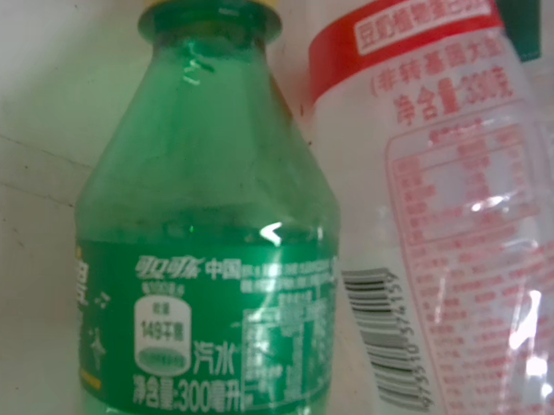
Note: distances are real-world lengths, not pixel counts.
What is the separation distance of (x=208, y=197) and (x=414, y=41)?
0.060 m

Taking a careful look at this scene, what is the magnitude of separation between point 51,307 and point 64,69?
0.063 metres

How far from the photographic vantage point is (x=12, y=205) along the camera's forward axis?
11.4cm

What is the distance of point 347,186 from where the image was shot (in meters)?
0.117

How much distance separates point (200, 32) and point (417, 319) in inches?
3.06

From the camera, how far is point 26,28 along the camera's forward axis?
0.116 meters

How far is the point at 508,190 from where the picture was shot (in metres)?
0.109

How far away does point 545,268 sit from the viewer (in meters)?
0.111

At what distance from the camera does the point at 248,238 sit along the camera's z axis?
0.082 m

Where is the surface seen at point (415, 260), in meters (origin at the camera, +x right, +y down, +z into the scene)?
(0.030, 0.012, 0.109)

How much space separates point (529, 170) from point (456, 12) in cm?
3.6

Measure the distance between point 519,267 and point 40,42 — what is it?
0.128 m

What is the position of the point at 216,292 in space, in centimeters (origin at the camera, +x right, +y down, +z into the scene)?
(-1.1, 1.4, 7.8)

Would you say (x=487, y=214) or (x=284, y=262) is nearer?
(x=284, y=262)

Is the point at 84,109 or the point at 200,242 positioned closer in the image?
the point at 200,242

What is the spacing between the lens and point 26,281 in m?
0.116

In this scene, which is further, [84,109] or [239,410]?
[84,109]

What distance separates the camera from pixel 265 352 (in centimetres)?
8.1

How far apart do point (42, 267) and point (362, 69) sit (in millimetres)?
97

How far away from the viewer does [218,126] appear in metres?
0.091

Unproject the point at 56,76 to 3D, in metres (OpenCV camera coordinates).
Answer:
(-0.061, -0.034, 0.119)
